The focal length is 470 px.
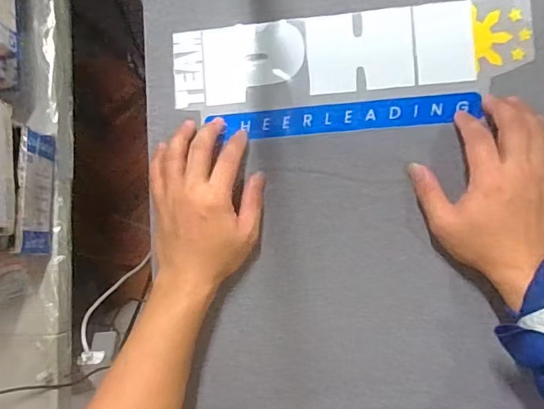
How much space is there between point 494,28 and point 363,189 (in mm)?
192

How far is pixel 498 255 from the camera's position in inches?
15.76

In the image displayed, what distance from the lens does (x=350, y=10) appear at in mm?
482

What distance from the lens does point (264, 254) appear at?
457 millimetres

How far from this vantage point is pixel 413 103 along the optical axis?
46.7 cm

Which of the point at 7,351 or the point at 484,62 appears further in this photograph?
the point at 7,351

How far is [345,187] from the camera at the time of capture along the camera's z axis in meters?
0.459

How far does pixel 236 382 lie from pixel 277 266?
12.1 centimetres

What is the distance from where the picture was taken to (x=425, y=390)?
0.434 meters

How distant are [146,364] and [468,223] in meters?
0.298

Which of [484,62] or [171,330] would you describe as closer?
[171,330]

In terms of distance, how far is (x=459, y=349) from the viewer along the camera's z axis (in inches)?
17.20

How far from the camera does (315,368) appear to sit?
44.3 cm

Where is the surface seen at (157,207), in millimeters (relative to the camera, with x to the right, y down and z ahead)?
(-111, 3, 444)

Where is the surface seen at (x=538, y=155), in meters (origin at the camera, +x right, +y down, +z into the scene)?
(0.224, -0.039, 0.420)

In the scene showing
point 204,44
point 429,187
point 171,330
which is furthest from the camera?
point 204,44

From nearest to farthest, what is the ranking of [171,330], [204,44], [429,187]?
[171,330] → [429,187] → [204,44]

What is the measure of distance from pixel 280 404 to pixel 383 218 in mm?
205

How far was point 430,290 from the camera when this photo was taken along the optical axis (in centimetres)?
44.4

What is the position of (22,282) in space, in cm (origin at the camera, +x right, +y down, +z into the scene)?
(-34.2, 10.7, 60.8)

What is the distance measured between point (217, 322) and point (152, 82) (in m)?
0.254

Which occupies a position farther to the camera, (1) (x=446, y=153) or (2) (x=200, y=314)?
(1) (x=446, y=153)

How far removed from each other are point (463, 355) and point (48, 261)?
0.513m
